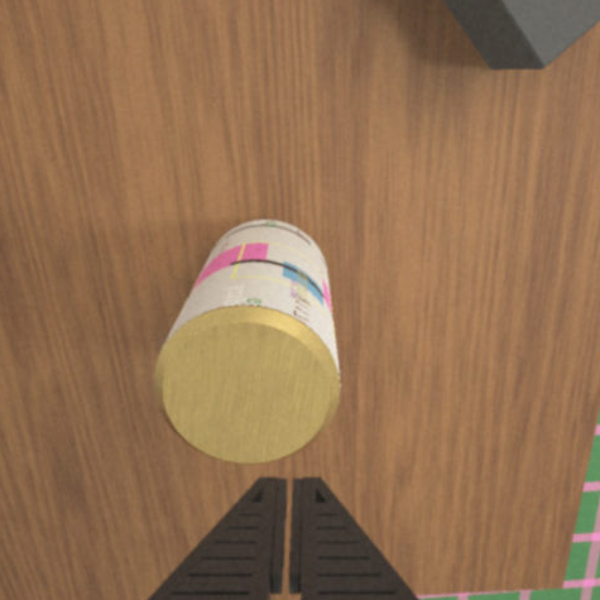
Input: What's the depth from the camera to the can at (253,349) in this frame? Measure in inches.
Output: 7.1 inches
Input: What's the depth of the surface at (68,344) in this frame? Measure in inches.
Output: 12.5 inches
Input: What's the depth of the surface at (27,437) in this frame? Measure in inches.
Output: 13.5 inches
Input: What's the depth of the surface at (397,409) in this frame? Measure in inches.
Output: 13.1 inches
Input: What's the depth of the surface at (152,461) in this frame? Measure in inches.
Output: 13.8 inches
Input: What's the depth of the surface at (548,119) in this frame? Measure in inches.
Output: 10.5 inches
